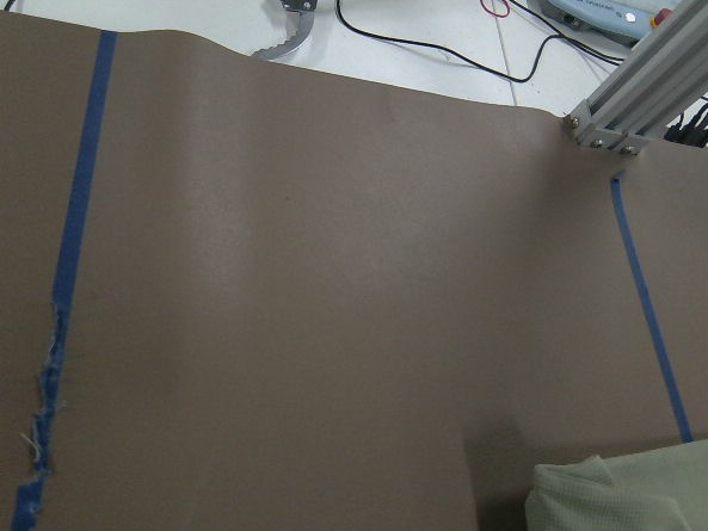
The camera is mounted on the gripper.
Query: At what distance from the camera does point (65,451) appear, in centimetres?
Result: Around 26.4 cm.
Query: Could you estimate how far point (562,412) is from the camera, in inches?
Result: 14.0 in or so.
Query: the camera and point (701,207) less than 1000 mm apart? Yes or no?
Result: yes
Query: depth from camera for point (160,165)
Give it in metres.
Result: 0.346 m from the camera.
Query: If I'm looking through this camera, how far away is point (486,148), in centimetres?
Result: Around 43.9 cm.
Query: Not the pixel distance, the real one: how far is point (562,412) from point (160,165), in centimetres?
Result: Close to 29.9 cm.
